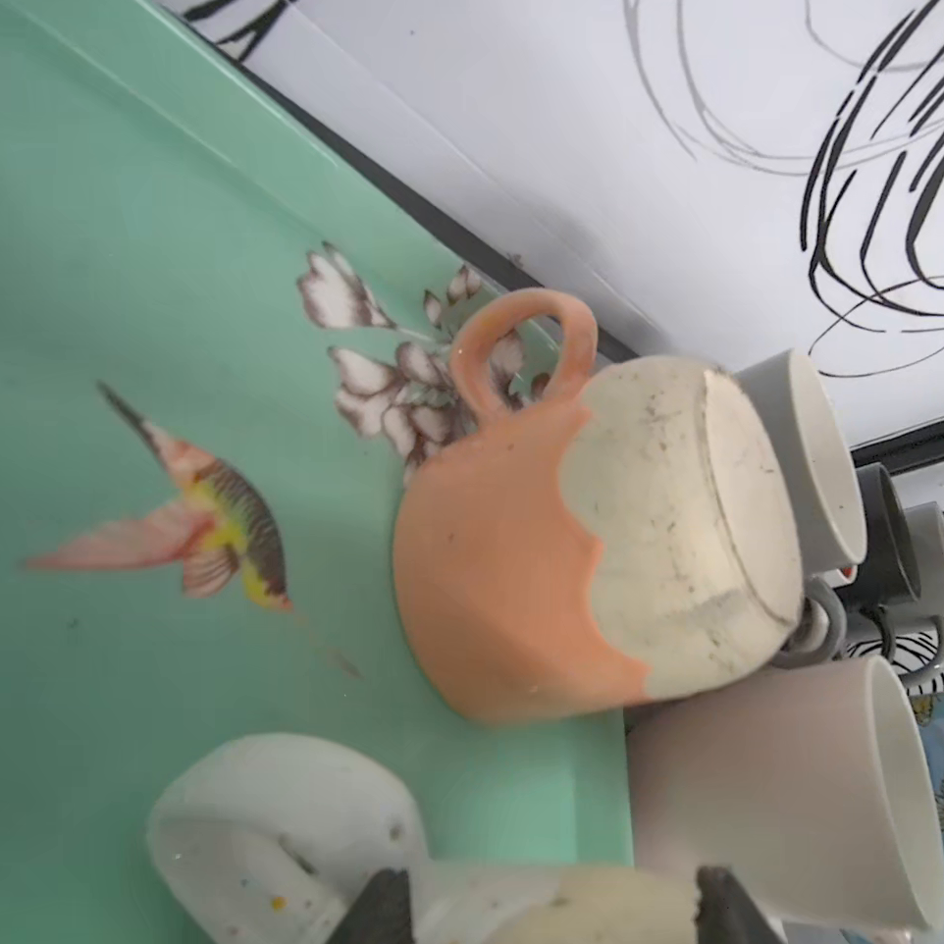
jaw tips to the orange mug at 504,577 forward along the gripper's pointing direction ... 0.078 m.
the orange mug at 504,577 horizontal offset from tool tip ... Left by 0.012 m.
